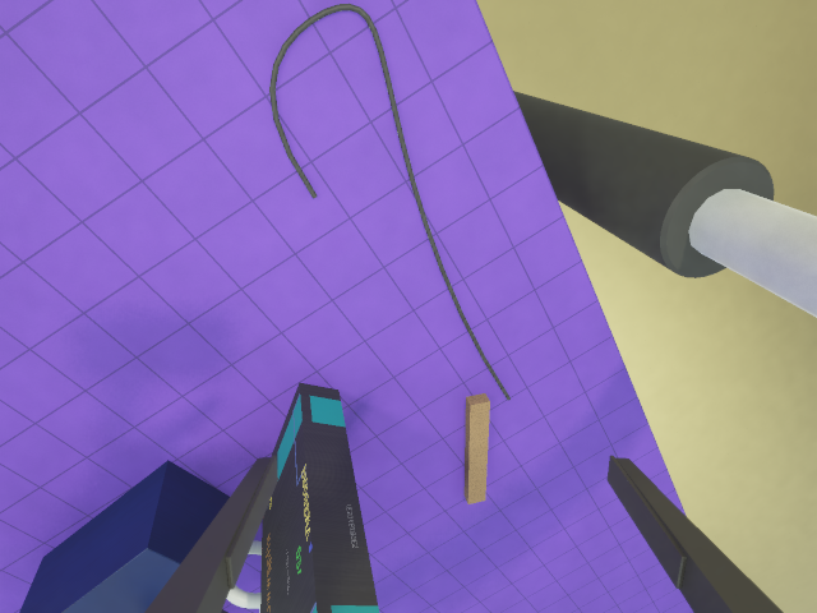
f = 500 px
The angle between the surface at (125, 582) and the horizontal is 0°.
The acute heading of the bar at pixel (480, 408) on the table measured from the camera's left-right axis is 87°.
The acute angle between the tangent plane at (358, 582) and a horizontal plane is 90°.
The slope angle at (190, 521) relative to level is 90°.
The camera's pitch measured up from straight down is 32°.
